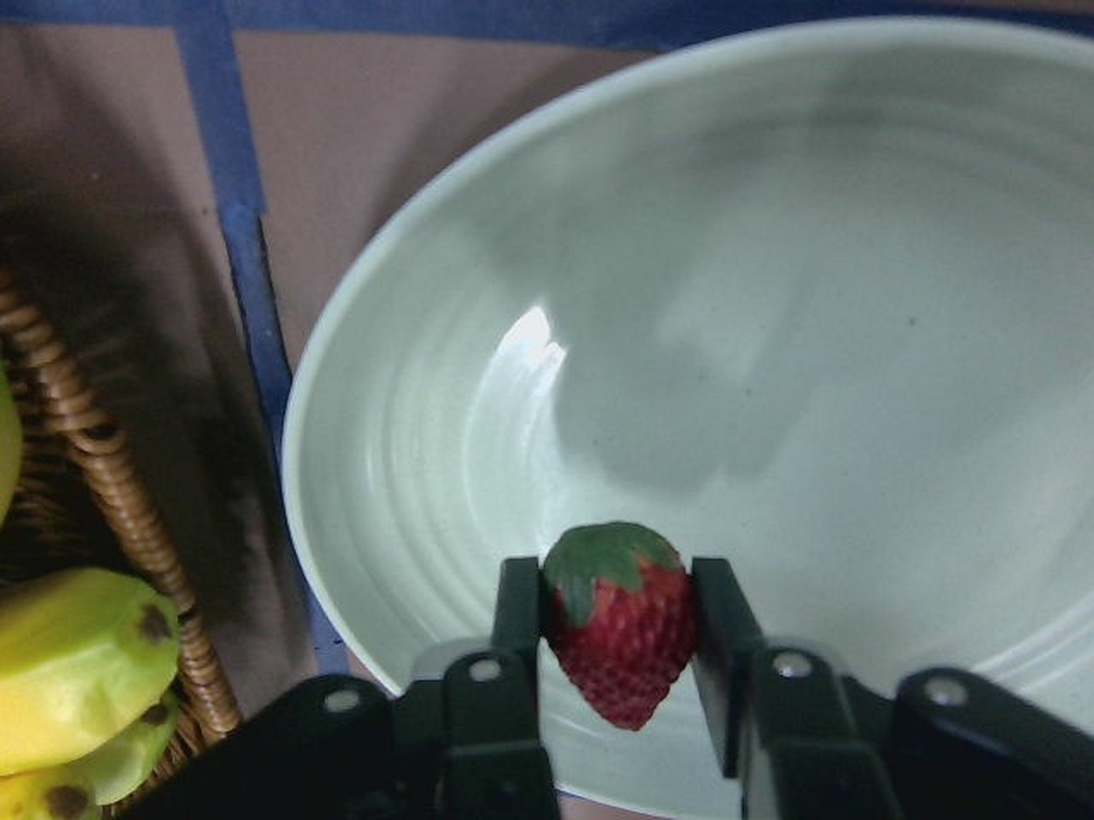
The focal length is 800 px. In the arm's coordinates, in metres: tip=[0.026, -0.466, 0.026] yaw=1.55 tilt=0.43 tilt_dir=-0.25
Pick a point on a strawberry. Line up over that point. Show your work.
Strawberry: at (621, 624)
Spot straight below the gripper: (617, 601)
Gap right in the picture ~ 0.002 m
Gap up in the picture ~ 0.016 m (measured in the arm's xy plane; from this camera angle, the point appears below the landing spot)
Picture right, in the arm's axes = (cos(yaw), sin(yaw)) = (cos(1.55), sin(1.55)) = (0.021, 1.000)
Picture up, in the arm's axes = (-sin(yaw), cos(yaw)) = (-1.000, 0.021)
Move = gap right * picture right + gap up * picture up = 0.002 * (0.021, 1.000) + 0.016 * (-1.000, 0.021) = (-0.016, 0.002) m
Target = tip + move = (0.026, -0.466) + (-0.016, 0.002) = (0.010, -0.464) m
Length of the move = sqrt((-0.016)**2 + 0.002**2) = 0.016 m
Lined up already (within 0.02 m)? 0.016 < 0.02, so yes
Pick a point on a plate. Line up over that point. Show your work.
Plate: at (754, 303)
Spot straight below the gripper: (617, 601)
Gap right in the picture ~ 0.022 m
Gap up in the picture ~ 0.055 m
Picture right, in the arm's axes = (cos(yaw), sin(yaw)) = (cos(1.55), sin(1.55)) = (0.021, 1.000)
Picture up, in the arm's axes = (-sin(yaw), cos(yaw)) = (-1.000, 0.021)
Move = gap right * picture right + gap up * picture up = 0.022 * (0.021, 1.000) + 0.055 * (-1.000, 0.021) = (-0.055, 0.023) m
Target = tip + move = (0.026, -0.466) + (-0.055, 0.023) = (-0.029, -0.443) m
Length of the move = sqrt((-0.055)**2 + 0.023**2) = 0.060 m
Lined up already (within 0.02 m)? 0.060 >= 0.02, so no
